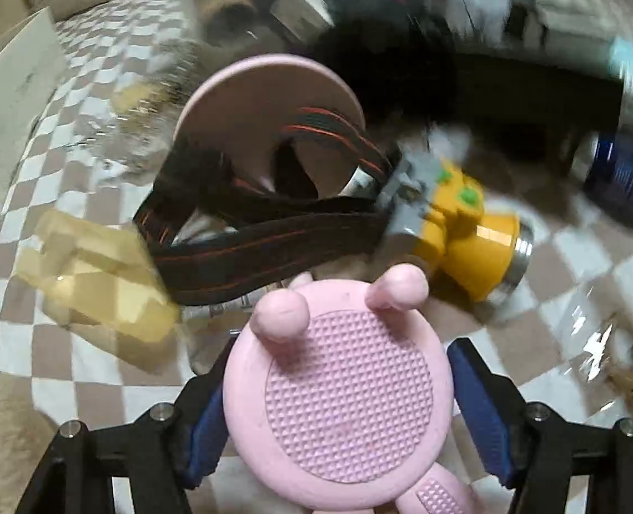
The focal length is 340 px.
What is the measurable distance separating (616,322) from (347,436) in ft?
0.531

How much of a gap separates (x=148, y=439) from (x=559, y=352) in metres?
0.176

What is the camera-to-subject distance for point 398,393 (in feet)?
0.321

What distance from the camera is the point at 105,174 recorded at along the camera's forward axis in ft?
0.727

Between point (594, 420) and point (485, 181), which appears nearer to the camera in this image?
point (594, 420)

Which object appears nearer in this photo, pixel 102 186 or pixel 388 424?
pixel 388 424

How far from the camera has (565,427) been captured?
62 mm

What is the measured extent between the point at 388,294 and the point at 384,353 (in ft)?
0.065

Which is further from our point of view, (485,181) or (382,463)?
(485,181)

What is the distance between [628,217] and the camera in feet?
0.516

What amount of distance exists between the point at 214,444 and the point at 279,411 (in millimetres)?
22

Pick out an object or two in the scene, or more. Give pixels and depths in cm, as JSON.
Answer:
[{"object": "pink brush", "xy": [345, 402], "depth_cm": 9.4}]

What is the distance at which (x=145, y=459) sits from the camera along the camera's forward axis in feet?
0.207

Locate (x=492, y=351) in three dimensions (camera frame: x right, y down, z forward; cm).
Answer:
(8.3, 4.6, 14.4)

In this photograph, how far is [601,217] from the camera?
164mm

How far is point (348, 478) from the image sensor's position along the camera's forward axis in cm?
8.5

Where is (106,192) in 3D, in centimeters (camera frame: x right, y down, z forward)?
(-15.5, -4.6, 21.5)

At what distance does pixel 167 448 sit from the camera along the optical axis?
0.070m
